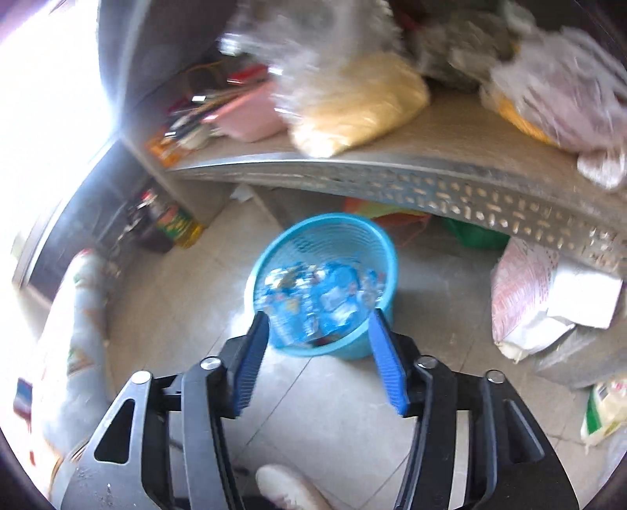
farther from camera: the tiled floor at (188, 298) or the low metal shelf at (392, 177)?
the tiled floor
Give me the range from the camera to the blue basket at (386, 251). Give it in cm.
approximately 33.2 centimeters
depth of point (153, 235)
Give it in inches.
approximately 39.5 inches
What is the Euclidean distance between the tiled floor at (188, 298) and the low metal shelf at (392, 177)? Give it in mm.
approximately 848 millimeters
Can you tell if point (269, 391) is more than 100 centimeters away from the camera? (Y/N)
N
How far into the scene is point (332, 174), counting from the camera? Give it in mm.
approximately 274 millimeters
